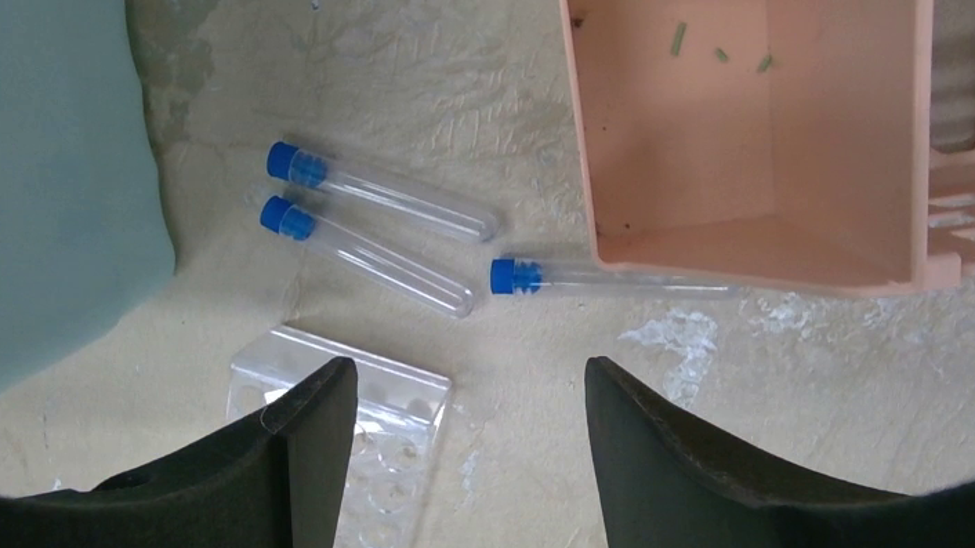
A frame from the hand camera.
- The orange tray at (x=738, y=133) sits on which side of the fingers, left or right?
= right
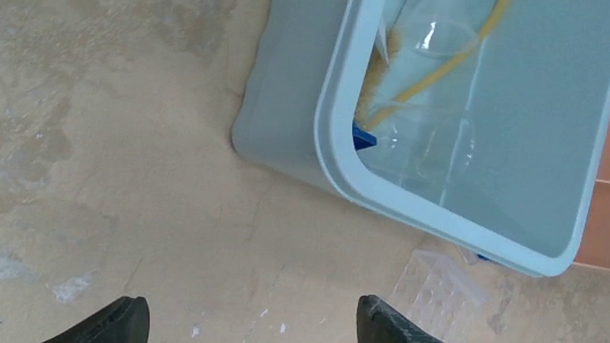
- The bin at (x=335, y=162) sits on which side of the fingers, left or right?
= right
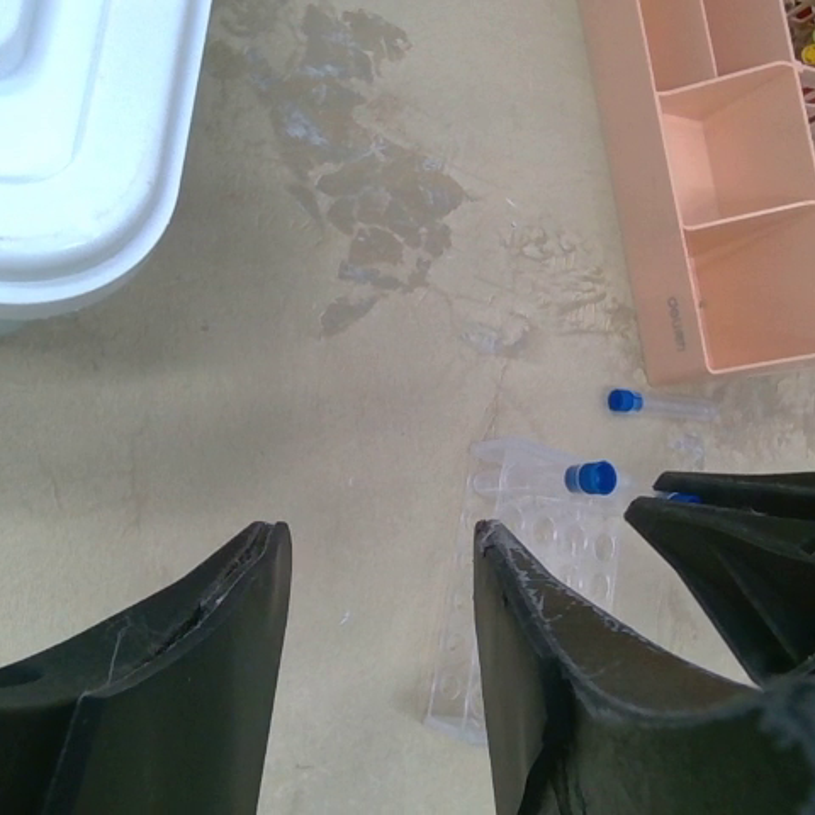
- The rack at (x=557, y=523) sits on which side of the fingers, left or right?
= right
